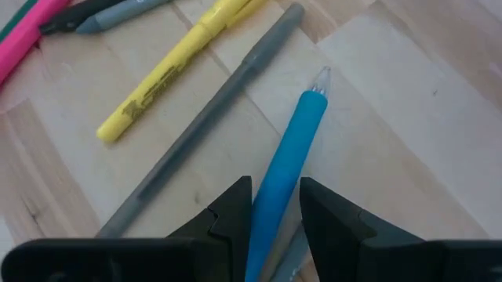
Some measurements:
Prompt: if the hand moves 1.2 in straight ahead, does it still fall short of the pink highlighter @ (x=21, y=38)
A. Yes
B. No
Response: A

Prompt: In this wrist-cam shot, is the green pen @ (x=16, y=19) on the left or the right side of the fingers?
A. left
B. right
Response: A

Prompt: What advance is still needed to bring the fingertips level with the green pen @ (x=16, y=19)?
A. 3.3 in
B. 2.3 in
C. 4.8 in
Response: B

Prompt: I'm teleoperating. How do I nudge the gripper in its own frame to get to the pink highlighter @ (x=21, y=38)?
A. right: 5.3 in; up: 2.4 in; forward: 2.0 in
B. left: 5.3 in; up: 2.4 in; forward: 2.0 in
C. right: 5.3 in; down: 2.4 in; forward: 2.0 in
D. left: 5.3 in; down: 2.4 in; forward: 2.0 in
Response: B

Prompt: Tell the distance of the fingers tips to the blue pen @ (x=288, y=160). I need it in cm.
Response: 1.2 cm.

